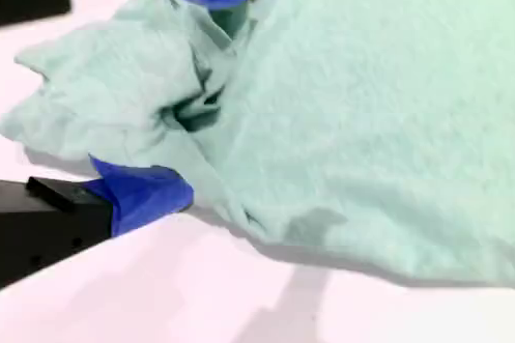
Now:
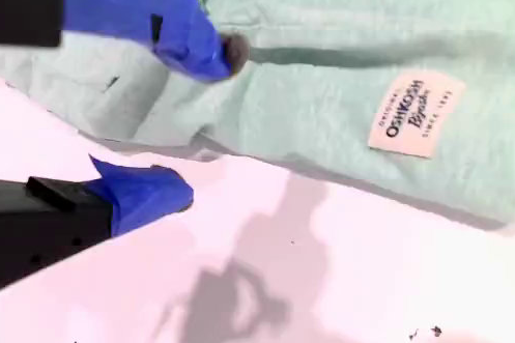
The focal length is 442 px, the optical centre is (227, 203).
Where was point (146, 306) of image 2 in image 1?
out of view
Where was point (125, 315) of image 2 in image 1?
out of view
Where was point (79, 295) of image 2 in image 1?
out of view
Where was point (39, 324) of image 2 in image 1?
out of view
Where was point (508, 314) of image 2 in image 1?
out of view
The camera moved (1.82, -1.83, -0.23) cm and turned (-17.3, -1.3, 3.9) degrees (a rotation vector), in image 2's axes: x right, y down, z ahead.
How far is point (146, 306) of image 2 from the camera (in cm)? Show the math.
Match in image 1: out of view, so can't triangulate
Estimated depth ≈ 19.8 cm
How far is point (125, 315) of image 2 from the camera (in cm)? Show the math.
Match in image 1: out of view, so can't triangulate
Estimated depth ≈ 20.5 cm
